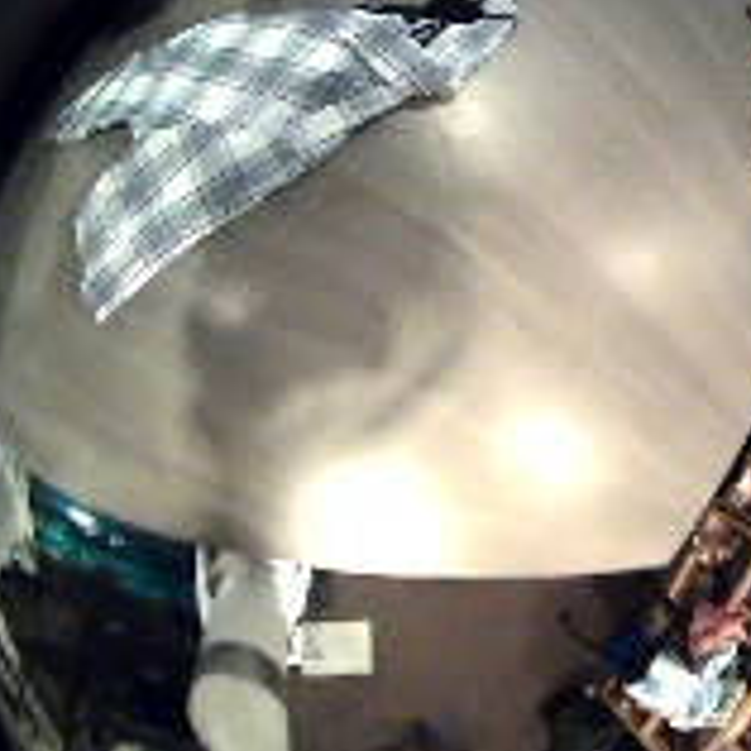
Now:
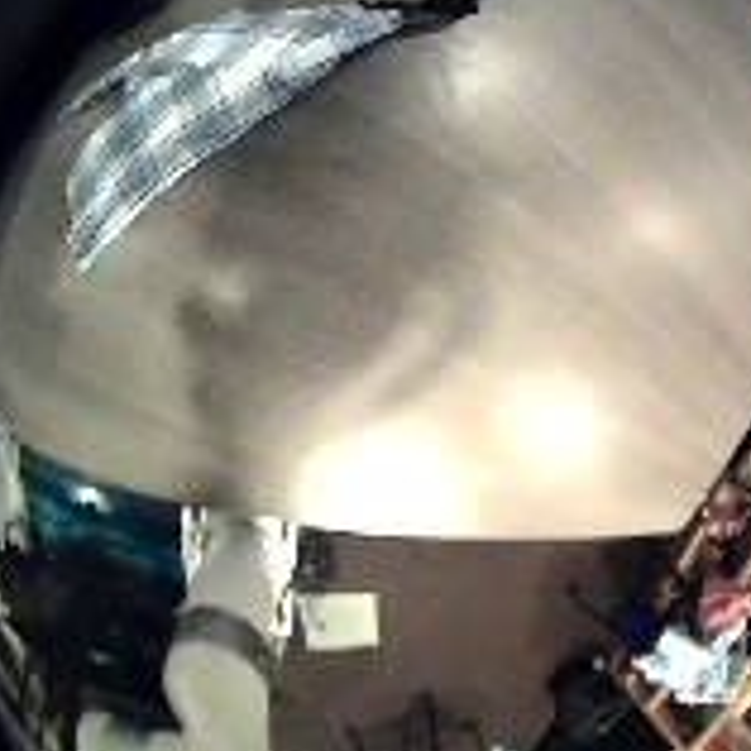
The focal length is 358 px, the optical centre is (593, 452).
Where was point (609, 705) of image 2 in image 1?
[603, 732]
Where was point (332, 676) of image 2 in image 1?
[327, 705]
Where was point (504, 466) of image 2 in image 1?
[501, 512]
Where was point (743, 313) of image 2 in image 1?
[722, 362]
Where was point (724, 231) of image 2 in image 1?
[704, 288]
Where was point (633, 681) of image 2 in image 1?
[626, 708]
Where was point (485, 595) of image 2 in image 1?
[477, 624]
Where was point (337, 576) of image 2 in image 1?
[334, 605]
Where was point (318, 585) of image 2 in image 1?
[315, 614]
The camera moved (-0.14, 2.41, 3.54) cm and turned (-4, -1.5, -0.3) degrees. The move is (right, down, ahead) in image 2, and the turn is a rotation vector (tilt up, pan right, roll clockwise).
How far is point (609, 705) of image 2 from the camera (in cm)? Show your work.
In image 1: (603, 732)
Lens distortion: too large to triangulate
Estimated depth ≈ 171.1 cm
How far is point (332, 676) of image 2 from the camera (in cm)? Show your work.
In image 1: (327, 705)
Lens distortion: too large to triangulate
Estimated depth ≈ 113.7 cm
